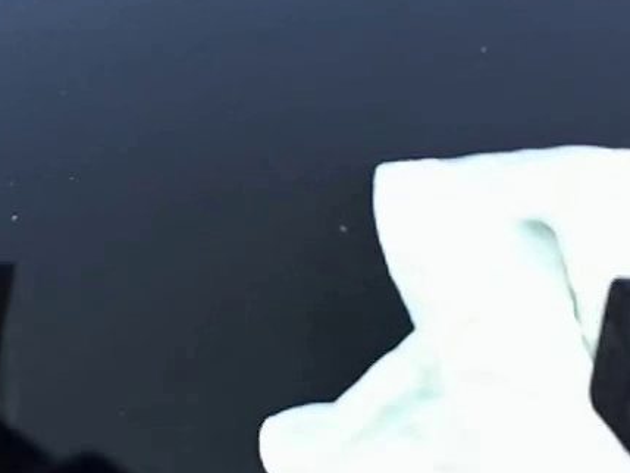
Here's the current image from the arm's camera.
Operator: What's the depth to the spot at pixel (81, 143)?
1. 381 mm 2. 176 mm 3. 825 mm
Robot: 1.
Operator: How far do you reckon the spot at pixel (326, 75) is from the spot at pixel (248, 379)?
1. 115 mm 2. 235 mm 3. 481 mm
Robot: 1.
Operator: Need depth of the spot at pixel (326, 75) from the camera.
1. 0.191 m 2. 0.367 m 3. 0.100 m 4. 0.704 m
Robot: 2.
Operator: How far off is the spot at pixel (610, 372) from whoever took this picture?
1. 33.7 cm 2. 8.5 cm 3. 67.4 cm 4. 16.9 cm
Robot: 4.
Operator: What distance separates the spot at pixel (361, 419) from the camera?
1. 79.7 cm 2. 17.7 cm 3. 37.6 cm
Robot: 3.
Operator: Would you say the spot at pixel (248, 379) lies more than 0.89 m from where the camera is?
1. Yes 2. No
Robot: 2.
